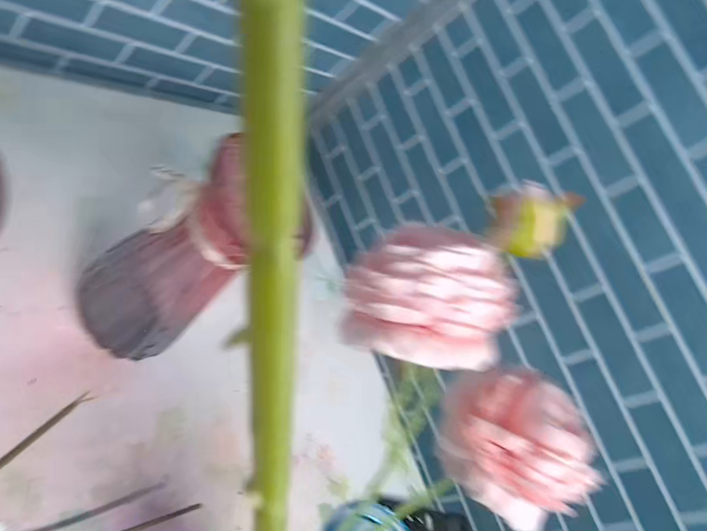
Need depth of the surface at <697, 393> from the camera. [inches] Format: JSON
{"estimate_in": 26.6}
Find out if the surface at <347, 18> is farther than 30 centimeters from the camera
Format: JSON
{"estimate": true}
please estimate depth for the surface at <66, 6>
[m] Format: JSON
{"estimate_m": 0.495}
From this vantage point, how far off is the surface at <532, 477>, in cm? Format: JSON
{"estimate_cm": 26.8}
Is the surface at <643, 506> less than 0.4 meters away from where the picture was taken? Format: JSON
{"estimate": false}
